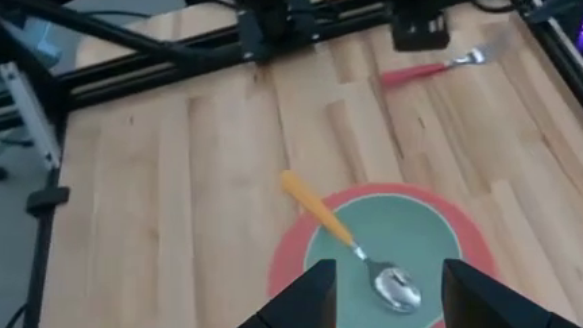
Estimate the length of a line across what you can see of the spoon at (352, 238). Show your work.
Real span ≈ 18.5 cm
Edges: (294, 172), (415, 310)
Apparent span = √((415 - 294)² + (310 - 172)²) = 184 px
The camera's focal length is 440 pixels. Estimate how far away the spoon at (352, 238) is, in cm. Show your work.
Distance from the camera = focal length × real span / apparent span = 440 × 18.5 / 184 = 44.2 cm
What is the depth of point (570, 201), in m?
0.505
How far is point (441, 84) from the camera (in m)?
0.616
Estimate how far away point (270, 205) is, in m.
0.553
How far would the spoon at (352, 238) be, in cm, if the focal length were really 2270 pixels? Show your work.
Distance from the camera = focal length × real span / apparent span = 2270 × 18.5 / 184 = 228.2 cm
